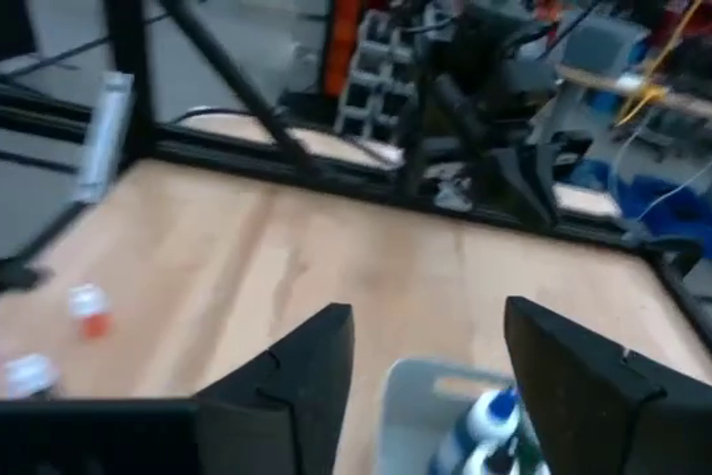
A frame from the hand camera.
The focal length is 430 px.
Am I, at my fingertips, closer than 9.3 cm to the blue-capped bottle at (488, 424)? no
If I want the fingers aimed exactly at the white cap at (32, 370), how do I shift them without going forward? Roughly is fine. left 24 cm and down 12 cm
How far forward of the tool tip is the white cap at (32, 370), along the tool axis? Roughly is fine. approximately 13 cm
